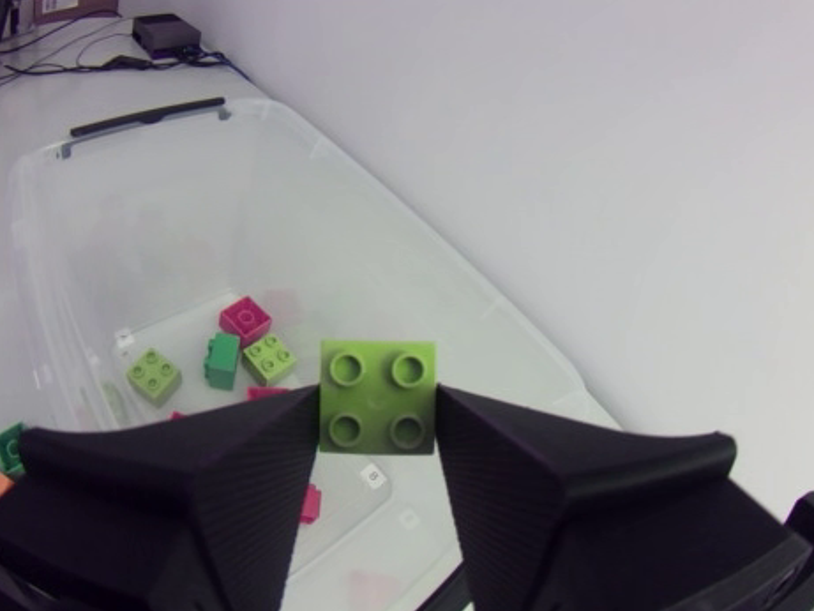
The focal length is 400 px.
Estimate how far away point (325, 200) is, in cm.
24.2
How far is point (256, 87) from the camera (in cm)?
67.0
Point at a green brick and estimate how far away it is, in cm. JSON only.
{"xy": [376, 396], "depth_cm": 9.9}
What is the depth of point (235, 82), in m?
0.664
